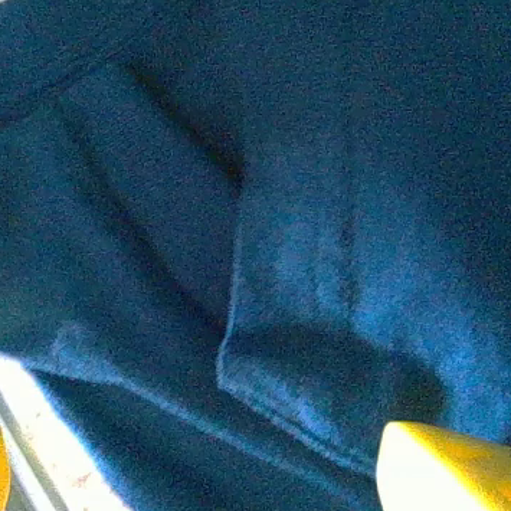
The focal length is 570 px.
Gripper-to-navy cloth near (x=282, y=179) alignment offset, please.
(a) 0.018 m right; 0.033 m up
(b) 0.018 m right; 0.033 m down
a
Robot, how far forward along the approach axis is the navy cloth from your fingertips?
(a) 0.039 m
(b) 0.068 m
a
